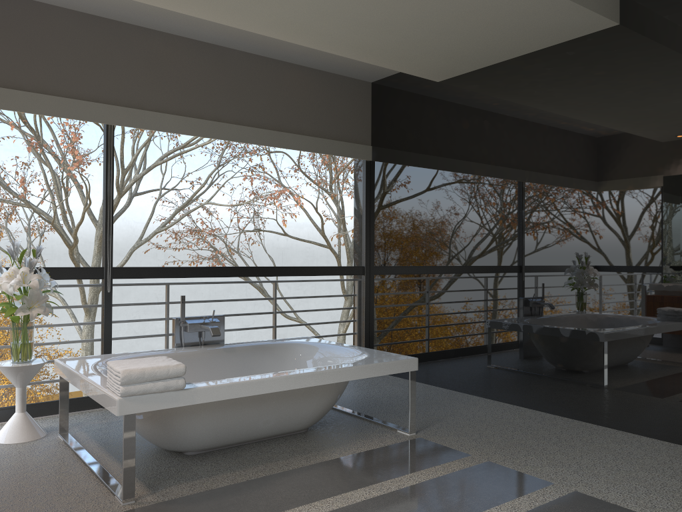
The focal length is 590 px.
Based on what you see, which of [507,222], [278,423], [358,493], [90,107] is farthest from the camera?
[507,222]

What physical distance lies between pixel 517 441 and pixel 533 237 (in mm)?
1601

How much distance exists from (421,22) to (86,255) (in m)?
3.94

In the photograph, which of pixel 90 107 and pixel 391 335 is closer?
pixel 90 107

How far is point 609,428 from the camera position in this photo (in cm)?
408

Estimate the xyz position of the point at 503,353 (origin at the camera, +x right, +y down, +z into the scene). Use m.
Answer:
(1.32, 0.84, 4.79)

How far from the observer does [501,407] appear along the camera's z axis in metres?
4.65

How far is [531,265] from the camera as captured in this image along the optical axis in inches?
181

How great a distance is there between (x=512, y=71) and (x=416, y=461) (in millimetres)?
3135

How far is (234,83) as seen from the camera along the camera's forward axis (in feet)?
17.1

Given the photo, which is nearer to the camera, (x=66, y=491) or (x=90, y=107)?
(x=66, y=491)

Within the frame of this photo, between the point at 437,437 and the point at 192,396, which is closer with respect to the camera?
the point at 192,396

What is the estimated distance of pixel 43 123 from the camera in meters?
6.01

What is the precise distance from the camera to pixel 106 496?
287 centimetres

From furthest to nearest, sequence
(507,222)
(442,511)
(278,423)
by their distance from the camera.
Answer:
1. (507,222)
2. (278,423)
3. (442,511)

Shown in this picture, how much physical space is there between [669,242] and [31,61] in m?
4.53

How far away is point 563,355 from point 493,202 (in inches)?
53.1

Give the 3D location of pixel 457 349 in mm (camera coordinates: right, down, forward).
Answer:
(1026, 867, 5184)

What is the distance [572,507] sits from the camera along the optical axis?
2.78 meters

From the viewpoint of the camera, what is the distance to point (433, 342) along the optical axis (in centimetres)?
541

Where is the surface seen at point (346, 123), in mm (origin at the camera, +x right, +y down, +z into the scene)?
(57, -1283, 5968)

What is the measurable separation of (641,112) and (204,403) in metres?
3.34

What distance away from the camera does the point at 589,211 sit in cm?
422
